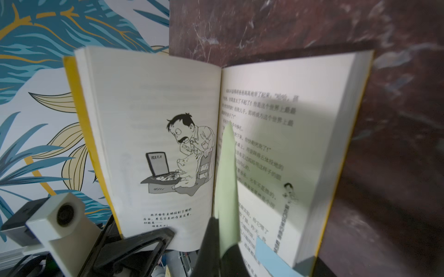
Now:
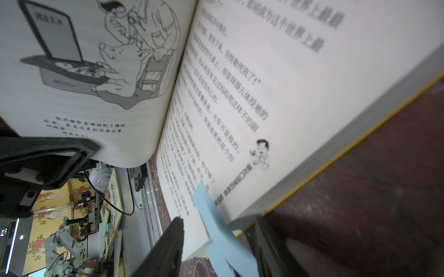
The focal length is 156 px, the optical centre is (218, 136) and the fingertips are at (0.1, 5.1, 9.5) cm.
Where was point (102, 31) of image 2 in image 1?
[178, 153]
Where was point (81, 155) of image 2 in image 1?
[162, 244]
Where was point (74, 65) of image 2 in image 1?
[165, 176]
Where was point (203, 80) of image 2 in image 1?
[236, 159]
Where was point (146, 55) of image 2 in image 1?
[199, 156]
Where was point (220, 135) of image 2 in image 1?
[259, 191]
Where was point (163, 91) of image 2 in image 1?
[211, 175]
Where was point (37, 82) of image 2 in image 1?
[146, 193]
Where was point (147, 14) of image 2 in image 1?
[198, 135]
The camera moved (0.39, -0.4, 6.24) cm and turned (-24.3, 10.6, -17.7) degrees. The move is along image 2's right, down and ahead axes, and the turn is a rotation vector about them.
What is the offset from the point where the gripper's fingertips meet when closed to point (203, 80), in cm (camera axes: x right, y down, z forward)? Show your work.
In image 1: (236, 159)
Lens distortion: small, but non-square pixels can throw off triangulation
Depth ≈ 10.7 cm
Right of the camera ≈ -1.0 cm
Down from the camera ≈ -3.5 cm
From the fingertips = (right, down, depth) - fingertips = (-1.0, -3.5, 10.7) - (0.1, 5.1, 9.5) = (-1.1, -8.6, 1.2) cm
Between the fingers? no
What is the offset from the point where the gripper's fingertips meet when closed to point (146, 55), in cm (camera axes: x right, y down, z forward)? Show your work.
In image 1: (199, 156)
Lens distortion: small, but non-square pixels can throw off triangulation
Depth ≈ 10.5 cm
Right of the camera ≈ -4.9 cm
Down from the camera ≈ -5.1 cm
From the fingertips = (right, down, depth) - fingertips = (-4.9, -5.1, 10.5) - (0.1, 5.1, 9.5) = (-5.0, -10.2, 1.0) cm
Between the fingers? no
